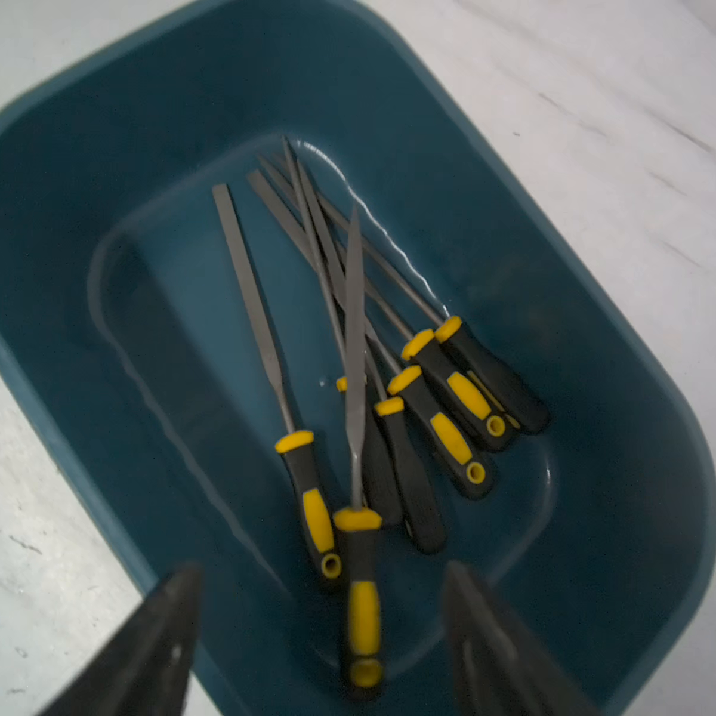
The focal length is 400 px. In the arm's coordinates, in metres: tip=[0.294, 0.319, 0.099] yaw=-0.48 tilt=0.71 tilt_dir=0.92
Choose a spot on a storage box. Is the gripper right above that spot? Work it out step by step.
Storage box: pixel (26, 204)
Spot straight below the gripper: (303, 535)
Offset right in the image ≈ -0.102 m
Offset up in the image ≈ 0.108 m
Image right, in the arm's axes = (cos(yaw), sin(yaw)) = (cos(-0.48), sin(-0.48)) = (0.887, -0.462)
Image up, in the arm's axes = (-sin(yaw), cos(yaw)) = (0.462, 0.887)
Move = offset right · image right + offset up · image up = -0.102 · (0.887, -0.462) + 0.108 · (0.462, 0.887) = (-0.041, 0.143) m
Goal = tip + move = (0.294, 0.319) + (-0.041, 0.143) = (0.253, 0.462) m
Length of the move = √((-0.041)² + 0.143²) = 0.149 m
Lined up (within 0.02 m)? 0.149 ≥ 0.02, so no
